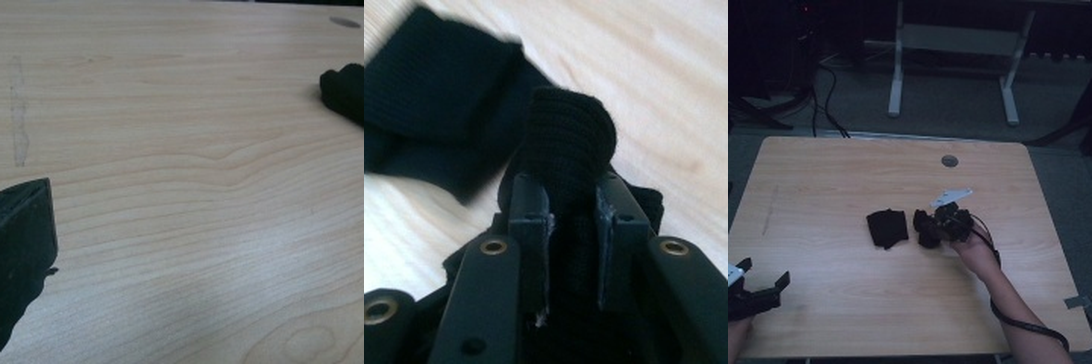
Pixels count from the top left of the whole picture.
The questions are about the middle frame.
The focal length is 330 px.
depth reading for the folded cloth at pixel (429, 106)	150 mm.
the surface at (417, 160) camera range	148 mm.
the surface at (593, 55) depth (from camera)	201 mm.
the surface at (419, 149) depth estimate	149 mm.
